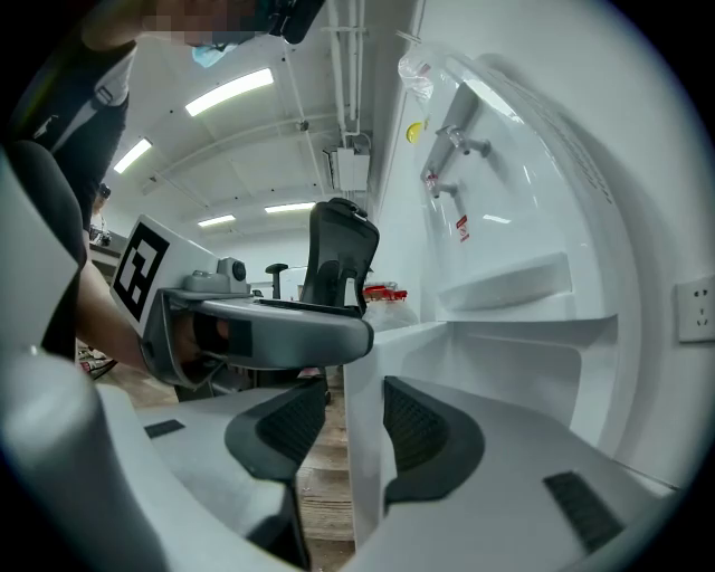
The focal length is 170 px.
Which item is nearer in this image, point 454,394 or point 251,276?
point 454,394

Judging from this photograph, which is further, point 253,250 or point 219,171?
point 253,250

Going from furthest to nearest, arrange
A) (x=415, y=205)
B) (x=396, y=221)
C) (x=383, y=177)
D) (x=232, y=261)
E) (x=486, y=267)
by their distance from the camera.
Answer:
(x=383, y=177)
(x=396, y=221)
(x=415, y=205)
(x=486, y=267)
(x=232, y=261)

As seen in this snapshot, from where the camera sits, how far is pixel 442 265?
1.051ft

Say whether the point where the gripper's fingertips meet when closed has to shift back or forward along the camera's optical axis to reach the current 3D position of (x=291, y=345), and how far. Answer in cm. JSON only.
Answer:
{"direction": "back", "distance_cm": 2.2}

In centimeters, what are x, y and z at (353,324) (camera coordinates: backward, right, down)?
(-9.8, -0.2, 1.9)

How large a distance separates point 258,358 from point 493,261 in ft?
0.94

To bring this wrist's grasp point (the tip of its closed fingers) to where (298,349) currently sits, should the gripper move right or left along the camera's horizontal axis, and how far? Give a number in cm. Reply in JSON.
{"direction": "left", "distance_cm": 2.4}

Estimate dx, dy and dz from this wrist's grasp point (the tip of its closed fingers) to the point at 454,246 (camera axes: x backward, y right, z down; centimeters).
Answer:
(-19.1, 19.8, -14.4)

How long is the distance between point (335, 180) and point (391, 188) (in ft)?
4.95

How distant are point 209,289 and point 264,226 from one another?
556.4 centimetres

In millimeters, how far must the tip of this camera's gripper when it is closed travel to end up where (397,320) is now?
494

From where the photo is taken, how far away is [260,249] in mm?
4612

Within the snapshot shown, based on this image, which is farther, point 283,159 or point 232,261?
point 283,159

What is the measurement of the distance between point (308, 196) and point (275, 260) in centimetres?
206.1

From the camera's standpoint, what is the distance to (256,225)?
4.45 m

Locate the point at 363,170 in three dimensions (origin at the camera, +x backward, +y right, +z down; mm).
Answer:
(-2502, 118, -2087)

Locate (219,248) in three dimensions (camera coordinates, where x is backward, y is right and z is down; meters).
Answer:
(-4.571, -4.523, -1.460)

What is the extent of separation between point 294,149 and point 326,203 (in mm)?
2946

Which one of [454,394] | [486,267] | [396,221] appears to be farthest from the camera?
[396,221]

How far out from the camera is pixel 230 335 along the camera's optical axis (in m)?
0.08

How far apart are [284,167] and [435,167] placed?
12.587ft

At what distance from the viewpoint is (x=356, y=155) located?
2.20m

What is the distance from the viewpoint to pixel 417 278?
1240mm

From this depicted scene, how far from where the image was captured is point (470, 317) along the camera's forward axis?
21.2 cm

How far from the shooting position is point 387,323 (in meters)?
0.56

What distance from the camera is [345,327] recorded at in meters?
0.10
